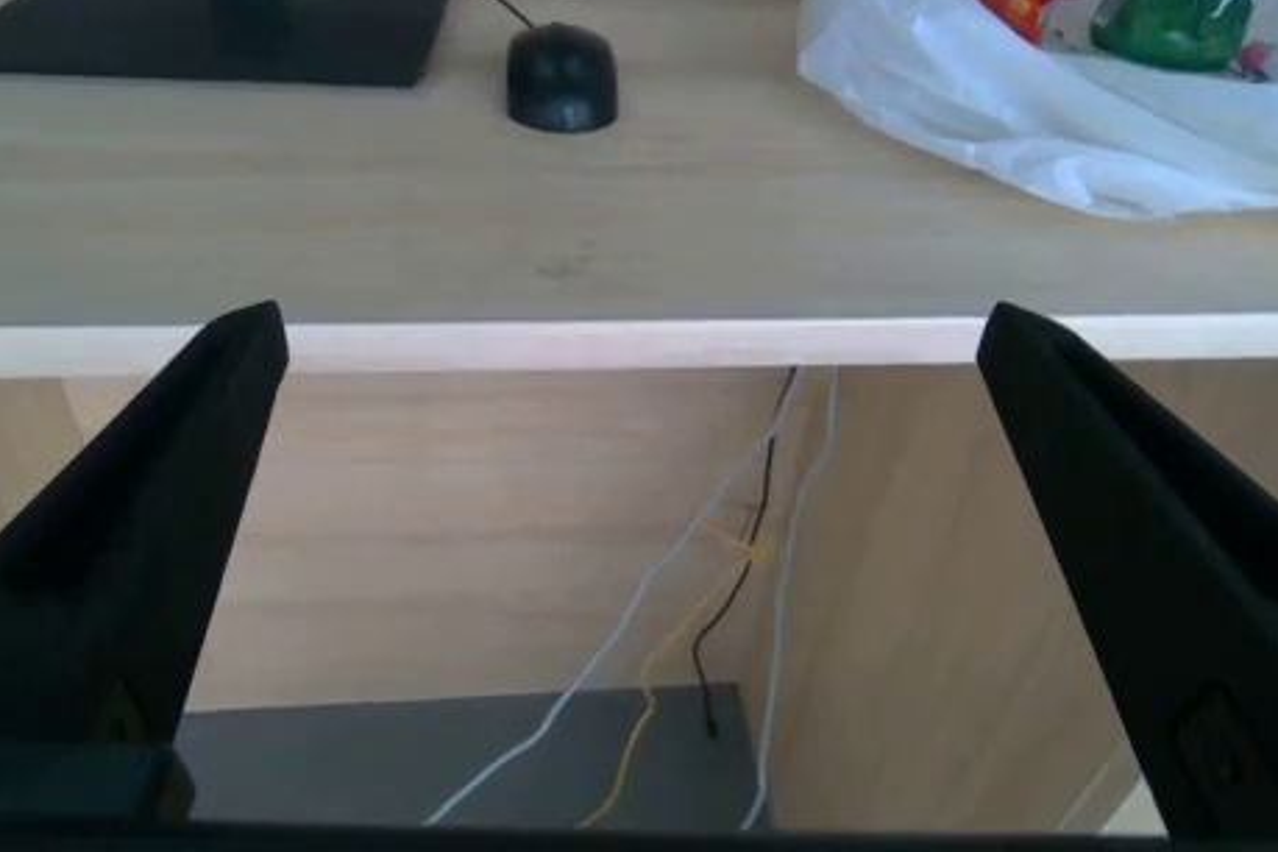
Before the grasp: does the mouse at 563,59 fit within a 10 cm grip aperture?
Yes.
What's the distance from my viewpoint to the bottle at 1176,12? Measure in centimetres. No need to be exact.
44 cm.
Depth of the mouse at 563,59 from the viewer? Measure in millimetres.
394 mm.
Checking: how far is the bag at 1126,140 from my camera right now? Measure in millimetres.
337 mm.
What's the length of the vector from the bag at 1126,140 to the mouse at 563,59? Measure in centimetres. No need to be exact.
23 cm.
